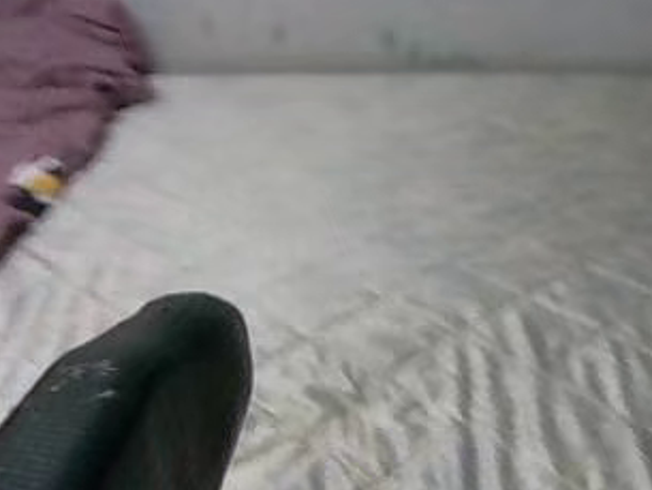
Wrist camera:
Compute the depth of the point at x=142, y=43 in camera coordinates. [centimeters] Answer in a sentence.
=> It's roughly 144.4 cm from the lens.
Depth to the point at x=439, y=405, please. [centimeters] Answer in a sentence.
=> I'd estimate 69.3 cm.
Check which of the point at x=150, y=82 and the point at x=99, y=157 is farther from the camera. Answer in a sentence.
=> The farther one is the point at x=150, y=82.
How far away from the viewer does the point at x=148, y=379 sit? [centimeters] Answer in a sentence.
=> I'd say 7.9 cm.
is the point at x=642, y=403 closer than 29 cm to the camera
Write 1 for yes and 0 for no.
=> 0
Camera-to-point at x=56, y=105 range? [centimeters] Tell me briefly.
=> 124.0 cm, roughly.
